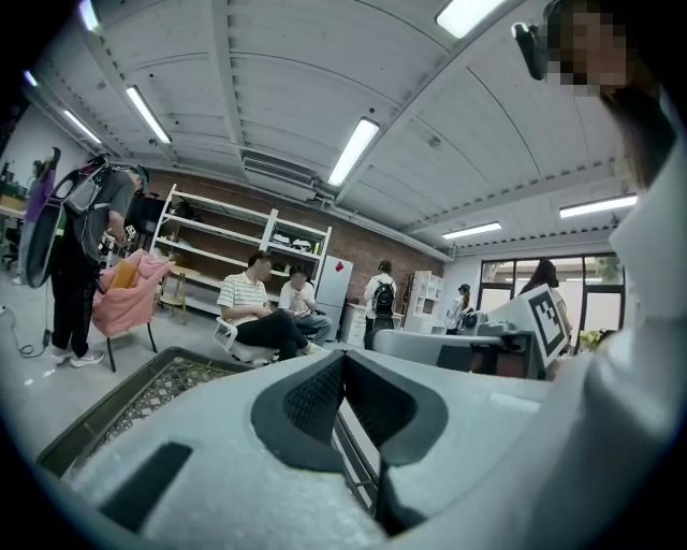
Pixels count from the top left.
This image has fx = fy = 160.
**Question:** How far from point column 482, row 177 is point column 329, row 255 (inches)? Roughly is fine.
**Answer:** 124

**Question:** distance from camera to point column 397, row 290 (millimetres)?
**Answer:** 4150

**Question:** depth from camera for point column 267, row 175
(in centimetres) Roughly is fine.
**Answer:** 254

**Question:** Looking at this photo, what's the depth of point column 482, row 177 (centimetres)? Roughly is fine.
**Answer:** 171

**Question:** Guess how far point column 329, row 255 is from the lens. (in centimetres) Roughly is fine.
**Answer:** 357

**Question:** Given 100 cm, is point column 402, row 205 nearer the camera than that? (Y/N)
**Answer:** N

